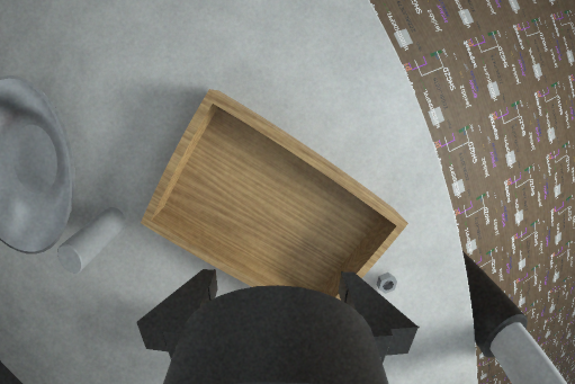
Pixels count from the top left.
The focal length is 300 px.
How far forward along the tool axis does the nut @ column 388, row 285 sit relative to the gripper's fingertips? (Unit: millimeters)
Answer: about 120 millimeters
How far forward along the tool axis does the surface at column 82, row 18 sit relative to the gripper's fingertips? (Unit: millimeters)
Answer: about 123 millimeters
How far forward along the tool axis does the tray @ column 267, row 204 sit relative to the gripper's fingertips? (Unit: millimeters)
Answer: about 120 millimeters
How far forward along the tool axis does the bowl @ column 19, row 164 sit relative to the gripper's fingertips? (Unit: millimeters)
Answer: about 116 millimeters
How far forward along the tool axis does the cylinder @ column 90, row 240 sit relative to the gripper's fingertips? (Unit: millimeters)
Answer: about 56 millimeters
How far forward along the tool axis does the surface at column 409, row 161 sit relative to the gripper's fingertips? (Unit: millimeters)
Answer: about 125 millimeters
